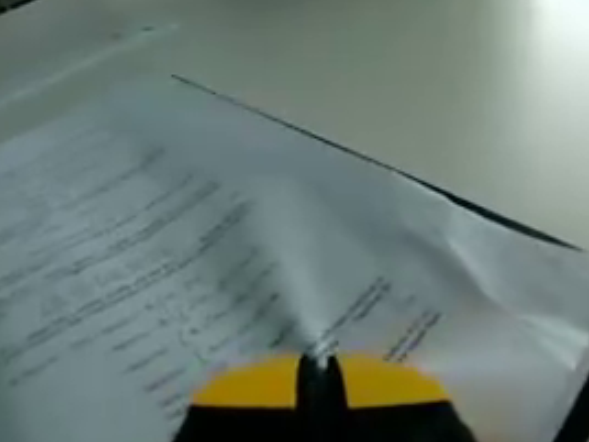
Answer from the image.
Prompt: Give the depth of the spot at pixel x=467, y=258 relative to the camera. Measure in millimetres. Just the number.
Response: 141

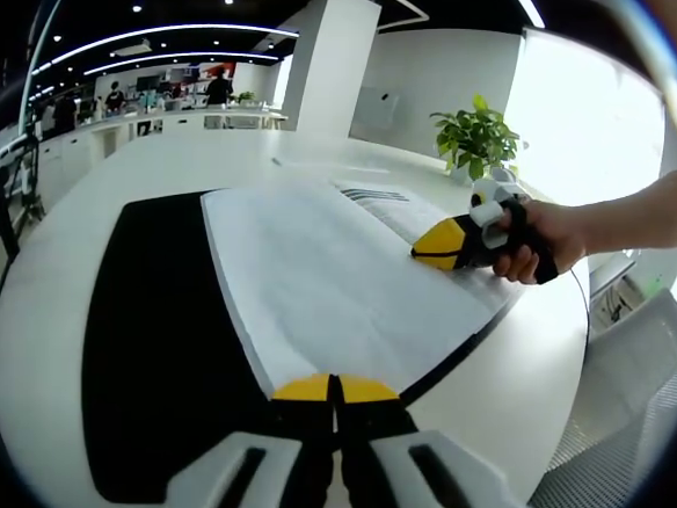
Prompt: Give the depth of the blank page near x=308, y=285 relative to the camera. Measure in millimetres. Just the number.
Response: 177

